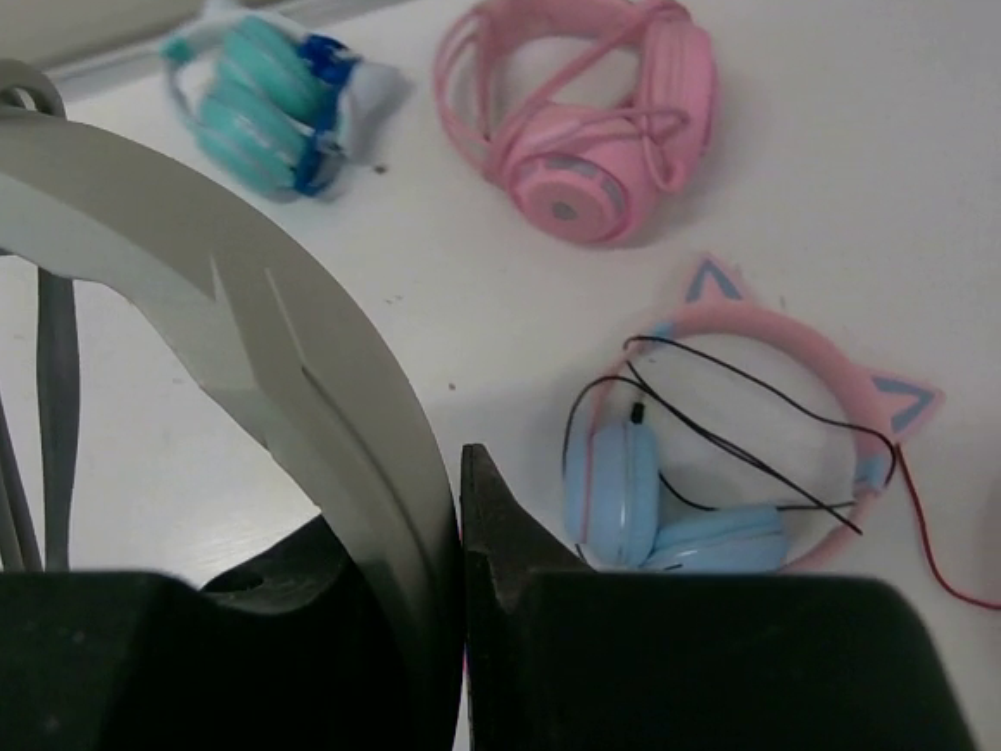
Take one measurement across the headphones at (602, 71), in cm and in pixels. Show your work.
Real size: about 17.2 cm
Opposite edges: (492, 182), (674, 0)
Size in the image = sqrt((674 - 492)^2 + (182 - 0)^2) = 257 px
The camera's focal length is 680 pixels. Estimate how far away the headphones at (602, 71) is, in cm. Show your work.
Distance from the camera = focal length * real size / size in the image = 680 * 17.2 / 257 = 45.5 cm
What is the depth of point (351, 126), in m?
0.502
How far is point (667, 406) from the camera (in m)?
0.459
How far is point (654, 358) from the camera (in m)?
0.470
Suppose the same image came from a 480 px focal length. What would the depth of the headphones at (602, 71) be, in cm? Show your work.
Distance from the camera = focal length * real size / size in the image = 480 * 17.2 / 257 = 32.1 cm
